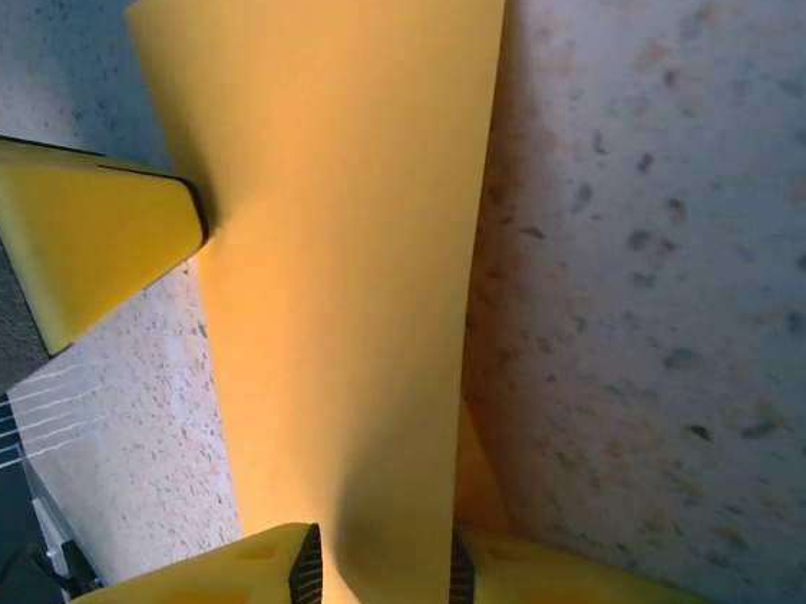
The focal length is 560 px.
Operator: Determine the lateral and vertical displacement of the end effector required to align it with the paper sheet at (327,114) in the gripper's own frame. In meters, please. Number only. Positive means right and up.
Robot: (-0.01, 0.07)
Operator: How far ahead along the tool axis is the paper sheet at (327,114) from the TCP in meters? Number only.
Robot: 0.03
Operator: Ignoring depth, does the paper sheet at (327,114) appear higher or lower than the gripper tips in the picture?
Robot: higher
